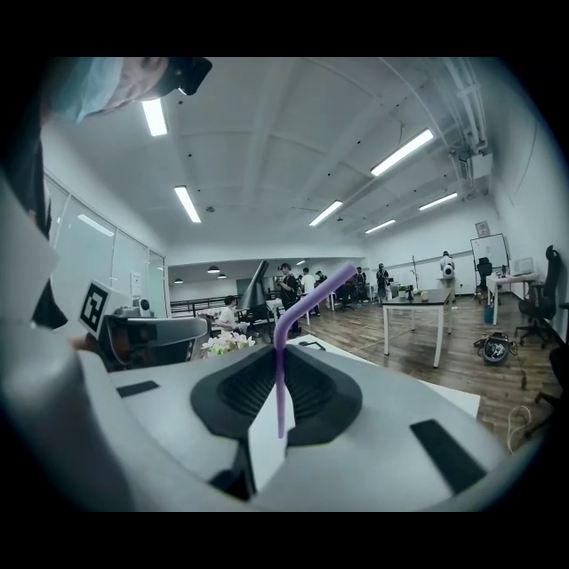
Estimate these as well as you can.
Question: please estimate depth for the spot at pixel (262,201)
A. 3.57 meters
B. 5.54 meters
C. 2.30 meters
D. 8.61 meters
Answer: A

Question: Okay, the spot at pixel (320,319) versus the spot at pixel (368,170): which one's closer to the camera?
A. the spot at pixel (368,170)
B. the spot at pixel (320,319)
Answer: A

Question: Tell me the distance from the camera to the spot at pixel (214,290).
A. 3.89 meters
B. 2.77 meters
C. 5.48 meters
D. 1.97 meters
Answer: C

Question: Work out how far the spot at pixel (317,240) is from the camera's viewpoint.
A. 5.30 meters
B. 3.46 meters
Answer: A

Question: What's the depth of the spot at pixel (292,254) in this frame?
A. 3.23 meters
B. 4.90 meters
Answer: B

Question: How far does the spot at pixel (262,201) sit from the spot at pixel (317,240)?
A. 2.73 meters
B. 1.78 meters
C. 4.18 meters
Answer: A

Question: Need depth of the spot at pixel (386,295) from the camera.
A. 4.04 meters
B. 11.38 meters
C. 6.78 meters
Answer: A

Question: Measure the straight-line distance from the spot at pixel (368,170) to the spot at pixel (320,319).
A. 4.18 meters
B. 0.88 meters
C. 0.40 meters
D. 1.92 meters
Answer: A

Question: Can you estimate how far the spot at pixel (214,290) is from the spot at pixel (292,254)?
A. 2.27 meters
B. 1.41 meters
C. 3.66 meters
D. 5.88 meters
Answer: C

